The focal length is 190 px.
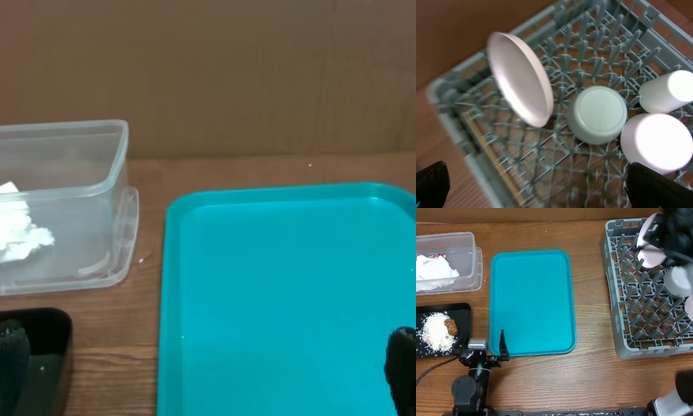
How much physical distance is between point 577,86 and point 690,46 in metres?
0.237

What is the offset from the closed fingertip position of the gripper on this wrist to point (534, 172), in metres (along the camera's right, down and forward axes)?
(-0.035, 0.110, 0.302)

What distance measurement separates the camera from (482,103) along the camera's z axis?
1.435ft

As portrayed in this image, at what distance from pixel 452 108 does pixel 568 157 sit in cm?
28.1

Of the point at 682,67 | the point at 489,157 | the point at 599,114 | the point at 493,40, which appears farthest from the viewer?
the point at 682,67

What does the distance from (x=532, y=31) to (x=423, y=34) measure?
0.230 meters

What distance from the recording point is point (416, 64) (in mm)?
397

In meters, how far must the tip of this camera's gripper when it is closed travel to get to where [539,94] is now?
0.219

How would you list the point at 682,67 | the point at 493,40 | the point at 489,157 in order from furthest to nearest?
the point at 682,67, the point at 489,157, the point at 493,40

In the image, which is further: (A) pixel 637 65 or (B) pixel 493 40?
(A) pixel 637 65

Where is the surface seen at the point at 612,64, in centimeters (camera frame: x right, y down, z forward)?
(13.8, -9.6, 46.7)

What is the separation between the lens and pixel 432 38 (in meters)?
0.375

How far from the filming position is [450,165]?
0.409m

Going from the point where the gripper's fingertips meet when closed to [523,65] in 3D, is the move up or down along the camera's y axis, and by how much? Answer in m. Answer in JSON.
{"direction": "up", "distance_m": 0.101}

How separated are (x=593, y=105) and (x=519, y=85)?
0.489 feet

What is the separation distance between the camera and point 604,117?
35.1 cm

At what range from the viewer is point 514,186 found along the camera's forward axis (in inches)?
15.24

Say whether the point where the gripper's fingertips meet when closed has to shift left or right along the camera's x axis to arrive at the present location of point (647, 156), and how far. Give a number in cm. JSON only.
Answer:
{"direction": "right", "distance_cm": 16.6}

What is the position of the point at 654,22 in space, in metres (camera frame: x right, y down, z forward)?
(0.219, -0.179, 0.430)

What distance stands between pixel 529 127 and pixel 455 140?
157 mm

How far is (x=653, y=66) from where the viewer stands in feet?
1.570

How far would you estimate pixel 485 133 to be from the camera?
41.8 cm

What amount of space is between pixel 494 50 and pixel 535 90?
0.113 m

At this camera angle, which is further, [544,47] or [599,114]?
[544,47]

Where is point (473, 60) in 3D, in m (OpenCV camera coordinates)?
(-0.168, -0.090, 0.376)

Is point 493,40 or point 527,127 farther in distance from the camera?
point 527,127

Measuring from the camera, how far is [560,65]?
472 millimetres
